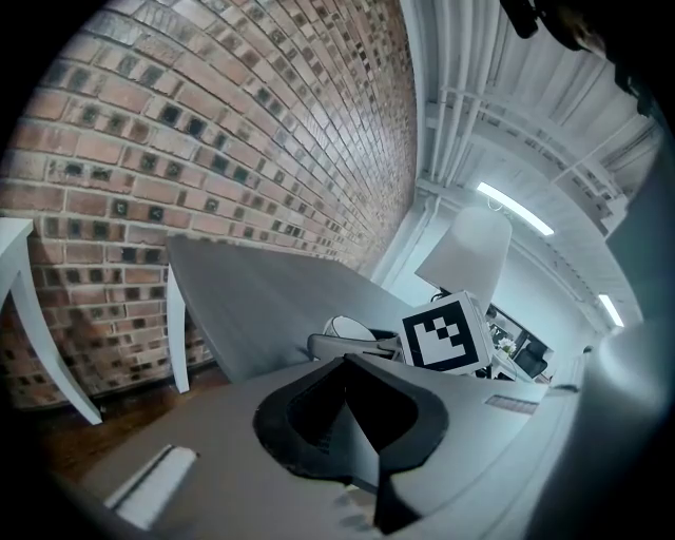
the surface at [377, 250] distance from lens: 247.5 cm
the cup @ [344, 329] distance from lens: 22.9 cm
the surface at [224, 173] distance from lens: 36.1 cm
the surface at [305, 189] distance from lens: 66.5 cm
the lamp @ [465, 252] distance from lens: 22.0 cm
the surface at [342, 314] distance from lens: 46.4 cm
